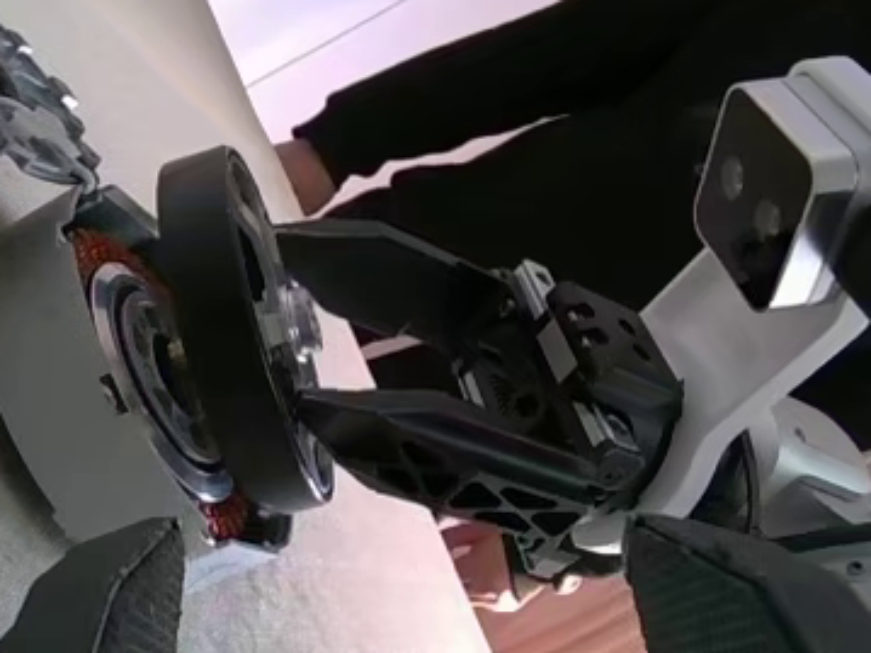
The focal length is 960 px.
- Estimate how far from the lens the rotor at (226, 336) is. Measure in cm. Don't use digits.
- Twenty centimetres
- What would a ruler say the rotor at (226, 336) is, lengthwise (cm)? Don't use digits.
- Nine centimetres
